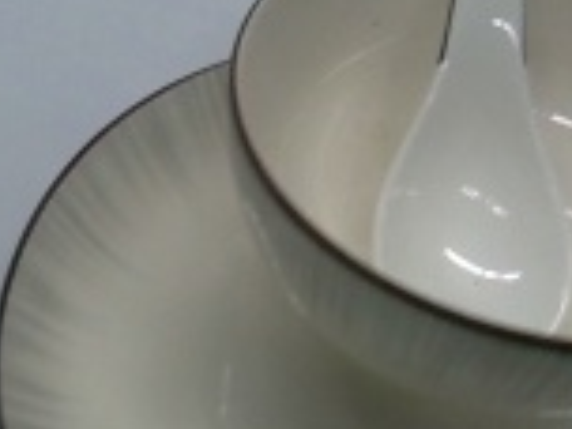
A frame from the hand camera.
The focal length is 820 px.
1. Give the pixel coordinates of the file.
Not in view
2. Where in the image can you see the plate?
(152,423)
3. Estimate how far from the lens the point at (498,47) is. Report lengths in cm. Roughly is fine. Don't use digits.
Twenty centimetres
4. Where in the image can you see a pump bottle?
Not found
